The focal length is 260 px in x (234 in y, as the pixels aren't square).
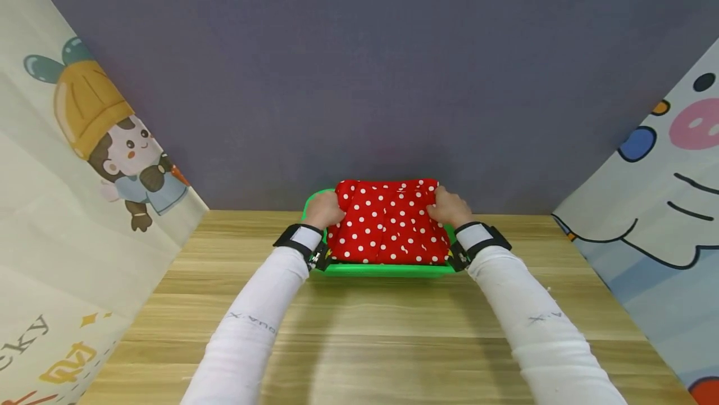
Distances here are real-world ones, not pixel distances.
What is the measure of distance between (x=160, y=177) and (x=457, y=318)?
2.365 ft

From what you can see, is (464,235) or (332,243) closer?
(464,235)

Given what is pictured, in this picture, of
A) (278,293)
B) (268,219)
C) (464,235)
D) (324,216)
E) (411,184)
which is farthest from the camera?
(268,219)

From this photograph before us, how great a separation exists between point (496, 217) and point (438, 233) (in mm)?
319

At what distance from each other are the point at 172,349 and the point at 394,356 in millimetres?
398

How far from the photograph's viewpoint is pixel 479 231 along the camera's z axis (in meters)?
0.39

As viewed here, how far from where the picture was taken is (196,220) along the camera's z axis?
72.7cm

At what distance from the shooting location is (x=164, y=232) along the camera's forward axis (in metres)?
0.61

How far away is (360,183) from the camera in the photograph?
0.58m

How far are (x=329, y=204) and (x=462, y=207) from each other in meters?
0.24

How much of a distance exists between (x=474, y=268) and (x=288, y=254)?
10.45 inches

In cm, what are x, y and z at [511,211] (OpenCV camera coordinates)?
(44.9, 2.7, 76.3)

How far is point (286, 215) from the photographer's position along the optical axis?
2.594 ft

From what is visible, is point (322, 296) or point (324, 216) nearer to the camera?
point (324, 216)

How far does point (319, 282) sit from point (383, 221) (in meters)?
0.21

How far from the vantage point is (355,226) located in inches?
21.89

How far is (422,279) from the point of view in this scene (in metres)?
0.58

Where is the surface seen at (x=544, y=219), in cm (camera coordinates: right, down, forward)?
(53.4, 5.2, 74.7)

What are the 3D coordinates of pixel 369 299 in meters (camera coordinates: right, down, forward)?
(0.028, 0.228, 0.557)

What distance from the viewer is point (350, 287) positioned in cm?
57.6

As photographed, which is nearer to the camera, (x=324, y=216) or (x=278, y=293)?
(x=278, y=293)

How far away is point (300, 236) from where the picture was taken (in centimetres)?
39.5

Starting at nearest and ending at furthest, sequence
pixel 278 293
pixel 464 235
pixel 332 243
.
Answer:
pixel 278 293, pixel 464 235, pixel 332 243
